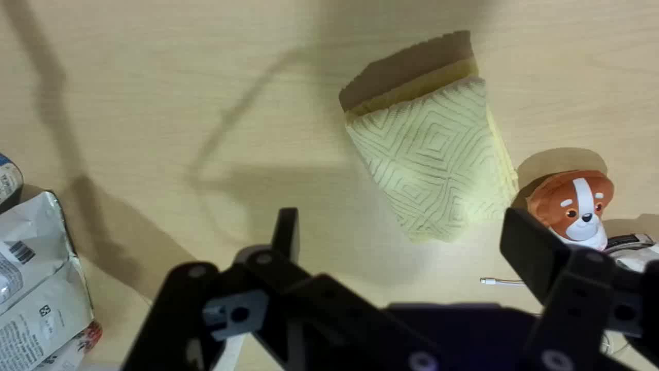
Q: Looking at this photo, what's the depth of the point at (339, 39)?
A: Close to 435 mm.
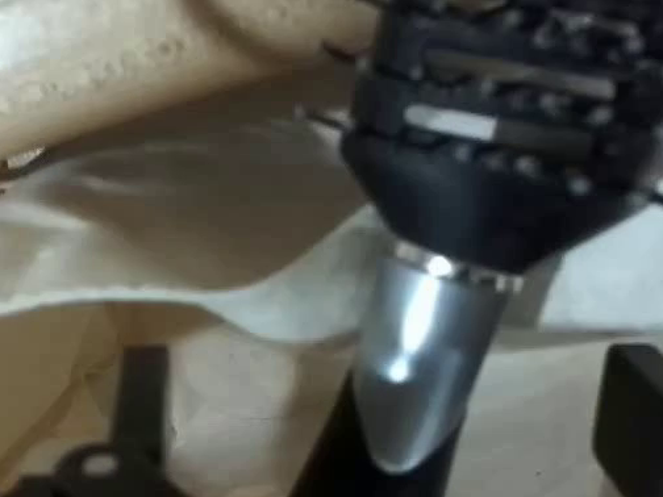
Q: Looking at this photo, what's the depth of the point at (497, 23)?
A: Close to 137 mm.
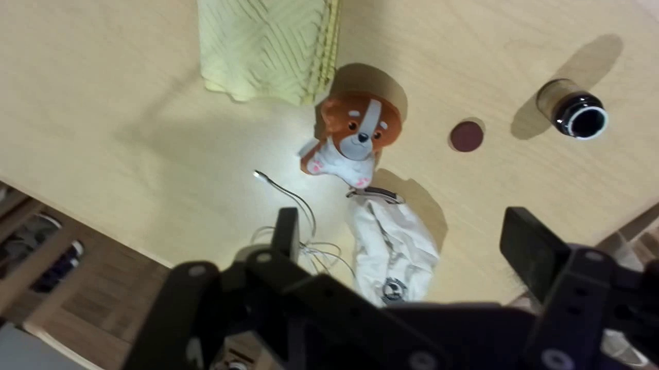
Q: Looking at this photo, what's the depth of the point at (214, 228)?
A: Close to 646 mm.
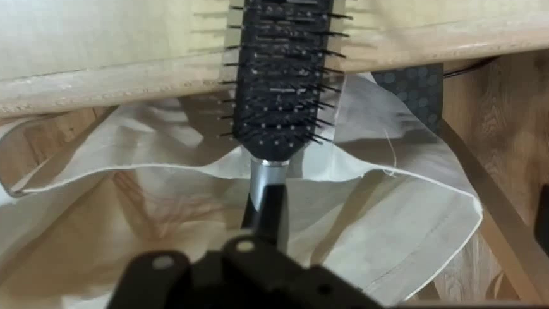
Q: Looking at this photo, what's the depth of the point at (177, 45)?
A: Close to 262 mm.
